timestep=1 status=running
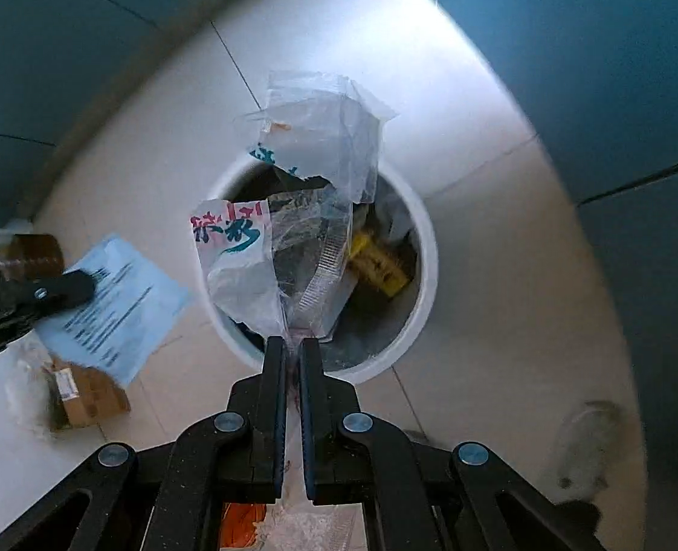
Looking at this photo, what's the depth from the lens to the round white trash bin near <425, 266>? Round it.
Maybe 33 cm.
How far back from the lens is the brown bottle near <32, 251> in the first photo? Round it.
Roughly 78 cm.
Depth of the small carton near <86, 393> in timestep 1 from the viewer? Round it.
72 cm or so.
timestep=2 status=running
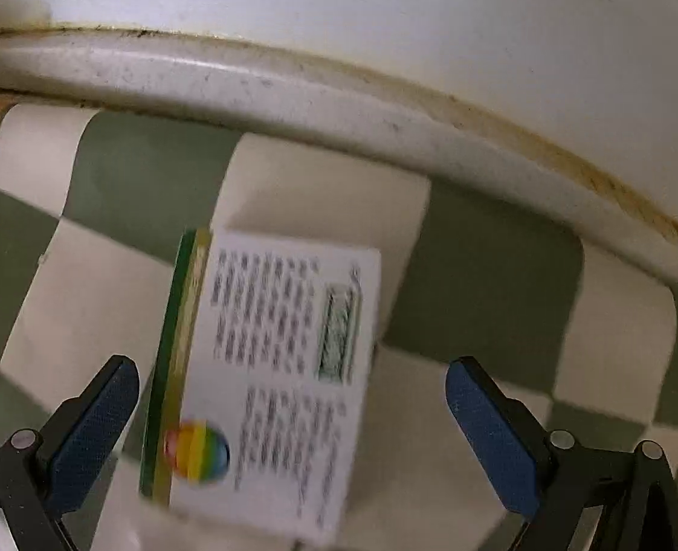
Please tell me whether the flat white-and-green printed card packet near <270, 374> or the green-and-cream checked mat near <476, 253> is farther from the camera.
The green-and-cream checked mat.
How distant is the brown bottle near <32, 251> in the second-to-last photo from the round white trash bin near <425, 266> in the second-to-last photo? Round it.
That's roughly 102 cm.
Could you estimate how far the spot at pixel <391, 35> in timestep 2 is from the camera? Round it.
11 cm.
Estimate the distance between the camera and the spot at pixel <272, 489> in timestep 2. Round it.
About 10 cm from the camera.
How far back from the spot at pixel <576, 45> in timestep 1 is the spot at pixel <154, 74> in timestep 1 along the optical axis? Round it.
Around 43 cm, I think.
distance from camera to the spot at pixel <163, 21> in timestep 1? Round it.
Somewhere near 59 cm.
